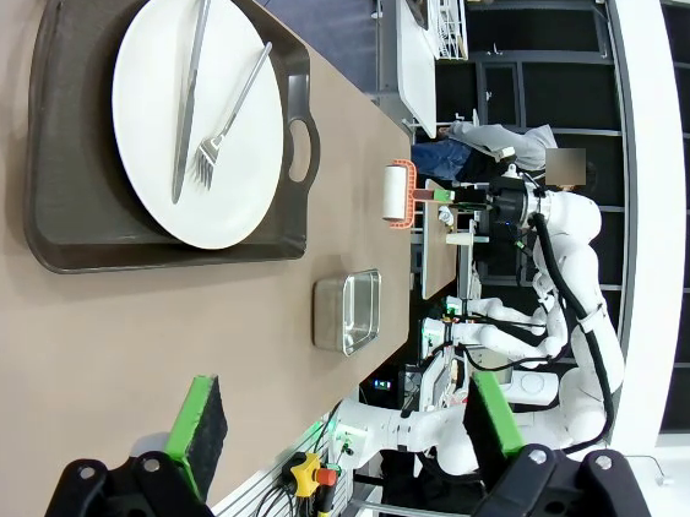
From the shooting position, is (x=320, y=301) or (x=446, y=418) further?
(x=446, y=418)

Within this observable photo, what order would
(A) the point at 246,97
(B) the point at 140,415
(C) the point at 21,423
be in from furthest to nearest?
1. (A) the point at 246,97
2. (B) the point at 140,415
3. (C) the point at 21,423

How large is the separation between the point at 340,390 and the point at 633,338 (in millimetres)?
4440

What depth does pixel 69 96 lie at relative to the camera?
264 millimetres

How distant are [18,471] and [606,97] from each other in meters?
5.168

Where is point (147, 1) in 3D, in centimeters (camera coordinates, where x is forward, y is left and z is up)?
(32.1, 17.4, 22.8)

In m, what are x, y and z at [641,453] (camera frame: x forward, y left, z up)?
(3.989, -3.450, -2.254)

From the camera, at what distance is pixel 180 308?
39.6 cm

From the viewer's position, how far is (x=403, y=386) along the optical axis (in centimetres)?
253.3

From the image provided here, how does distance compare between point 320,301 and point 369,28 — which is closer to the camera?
point 320,301

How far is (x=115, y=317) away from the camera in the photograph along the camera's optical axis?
32.2 cm

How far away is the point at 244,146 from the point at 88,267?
235mm

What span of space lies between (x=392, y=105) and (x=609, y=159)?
3.862 meters

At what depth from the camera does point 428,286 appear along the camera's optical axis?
7.142ft

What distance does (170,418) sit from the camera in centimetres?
38.0

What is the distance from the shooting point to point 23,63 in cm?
22.3

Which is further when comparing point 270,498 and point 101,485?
point 270,498

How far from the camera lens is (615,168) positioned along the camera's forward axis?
4055 millimetres

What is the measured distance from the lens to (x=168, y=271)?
381mm

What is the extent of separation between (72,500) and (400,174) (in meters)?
0.801

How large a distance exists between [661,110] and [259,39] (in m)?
4.734

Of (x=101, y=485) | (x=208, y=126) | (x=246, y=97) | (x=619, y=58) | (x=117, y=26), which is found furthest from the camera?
(x=619, y=58)

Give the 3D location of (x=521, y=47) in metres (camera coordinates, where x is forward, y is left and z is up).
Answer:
(4.217, -1.931, 2.307)
